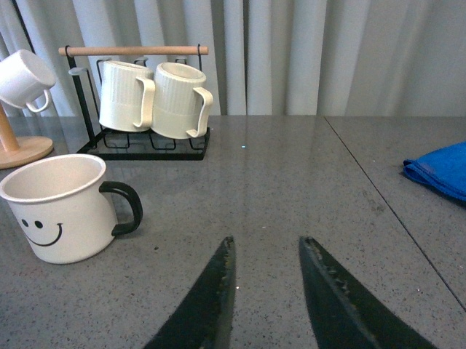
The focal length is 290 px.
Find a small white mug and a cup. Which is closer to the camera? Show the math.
Small white mug: at (128, 86), depth ≈ 43.6 cm
Cup: at (70, 233), depth ≈ 28.0 cm
Compare the depths: 28.0 < 43.6
Closer to the camera: cup
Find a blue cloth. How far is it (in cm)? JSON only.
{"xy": [440, 169], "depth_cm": 42.2}
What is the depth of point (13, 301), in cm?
26.6
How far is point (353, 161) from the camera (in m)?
0.50
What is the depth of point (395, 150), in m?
0.54
